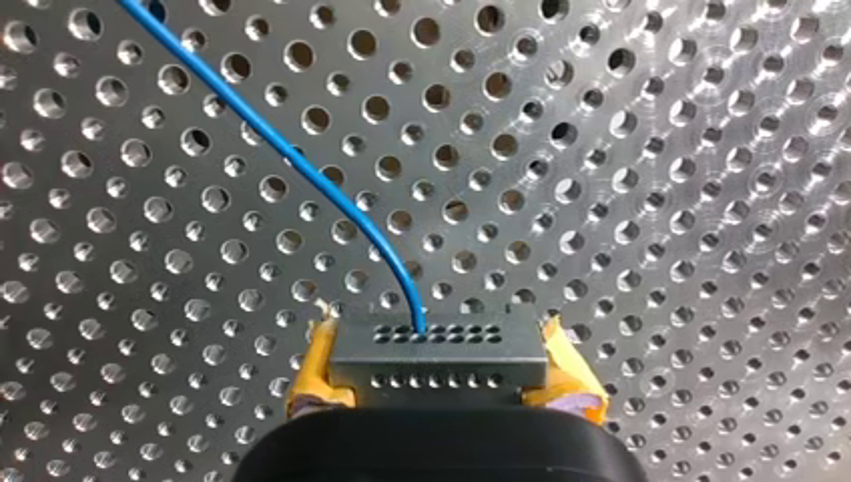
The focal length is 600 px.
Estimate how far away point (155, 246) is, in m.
0.214
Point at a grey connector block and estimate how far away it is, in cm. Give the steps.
Pixel: (464, 366)
Edge pixels: (329, 363), (544, 355)
Size in pixels = sqrt((544 - 329)^2 + (363 - 355)^2) = 215 px
Real size ≈ 4.3 cm
Depth = focal length * real size / size in pixels = 600 * 4.3 / 215 = 12.0 cm
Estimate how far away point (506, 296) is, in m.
0.231
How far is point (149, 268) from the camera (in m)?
0.218
